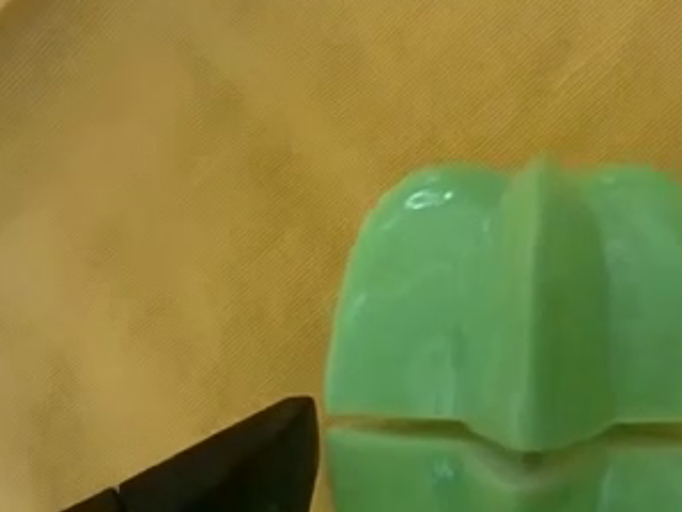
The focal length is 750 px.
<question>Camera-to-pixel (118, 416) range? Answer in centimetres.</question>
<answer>~12.8 cm</answer>
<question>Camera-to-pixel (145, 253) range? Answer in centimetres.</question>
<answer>~12.8 cm</answer>
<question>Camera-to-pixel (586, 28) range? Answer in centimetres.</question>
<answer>~11.2 cm</answer>
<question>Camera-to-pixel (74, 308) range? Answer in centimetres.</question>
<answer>~13.1 cm</answer>
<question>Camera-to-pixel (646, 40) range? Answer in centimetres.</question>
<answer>~10.9 cm</answer>
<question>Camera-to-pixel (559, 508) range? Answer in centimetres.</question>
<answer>~8.6 cm</answer>
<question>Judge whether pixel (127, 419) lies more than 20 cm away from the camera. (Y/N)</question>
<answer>N</answer>
